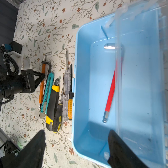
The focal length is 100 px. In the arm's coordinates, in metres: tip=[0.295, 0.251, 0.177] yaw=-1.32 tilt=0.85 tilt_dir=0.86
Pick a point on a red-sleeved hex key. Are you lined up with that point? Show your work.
Red-sleeved hex key: pixel (110, 92)
Going straight down, the gripper lands at: (112, 115)
Gap right in the image ≈ 0.001 m
Gap up in the image ≈ 0.050 m
Image right, in the arm's axes = (cos(yaw), sin(yaw)) = (cos(-1.32), sin(-1.32)) = (0.248, -0.969)
Image up, in the arm's axes = (-sin(yaw), cos(yaw)) = (0.969, 0.248)
Move = gap right · image right + gap up · image up = 0.001 · (0.248, -0.969) + 0.050 · (0.969, 0.248) = (0.049, 0.011) m
Goal = tip + move = (0.295, 0.251) + (0.049, 0.011) = (0.344, 0.262) m
Distance to move = √(0.049² + 0.011²) = 0.050 m
Lined up (within 0.02 m)? 0.050 ≥ 0.02, so no
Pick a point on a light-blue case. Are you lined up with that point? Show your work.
Light-blue case: pixel (82, 86)
Going straight down, the gripper lands at: (112, 115)
Gap right in the image ≈ -0.057 m
Gap up in the image ≈ 0.065 m
Image right, in the arm's axes = (cos(yaw), sin(yaw)) = (cos(-1.32), sin(-1.32)) = (0.248, -0.969)
Image up, in the arm's axes = (-sin(yaw), cos(yaw)) = (0.969, 0.248)
Move = gap right · image right + gap up · image up = -0.057 · (0.248, -0.969) + 0.065 · (0.969, 0.248) = (0.049, 0.071) m
Goal = tip + move = (0.295, 0.251) + (0.049, 0.071) = (0.344, 0.322) m
Distance to move = √(0.049² + 0.071²) = 0.086 m
Lined up (within 0.02 m)? 0.086 ≥ 0.02, so no
